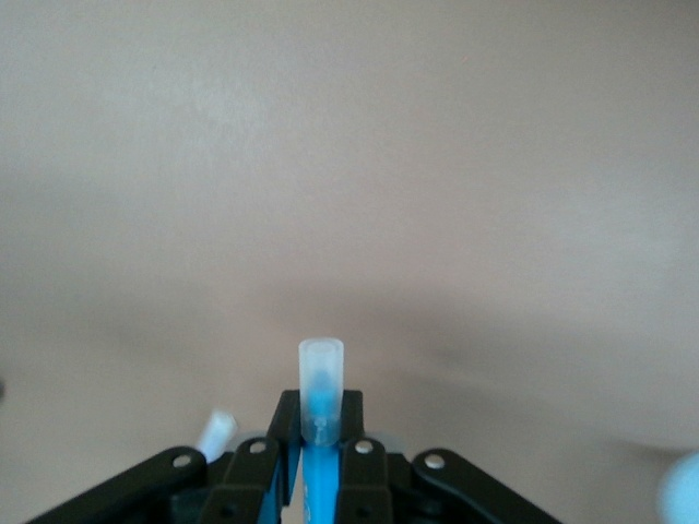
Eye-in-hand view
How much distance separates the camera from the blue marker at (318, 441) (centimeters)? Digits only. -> 14.0
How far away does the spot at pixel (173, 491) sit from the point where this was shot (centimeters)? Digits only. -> 10.1
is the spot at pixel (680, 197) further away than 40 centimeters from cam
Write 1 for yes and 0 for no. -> 0
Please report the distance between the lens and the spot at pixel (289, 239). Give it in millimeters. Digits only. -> 287
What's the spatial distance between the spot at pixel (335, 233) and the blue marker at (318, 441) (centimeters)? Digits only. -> 16.7
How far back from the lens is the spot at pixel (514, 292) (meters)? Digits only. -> 0.292
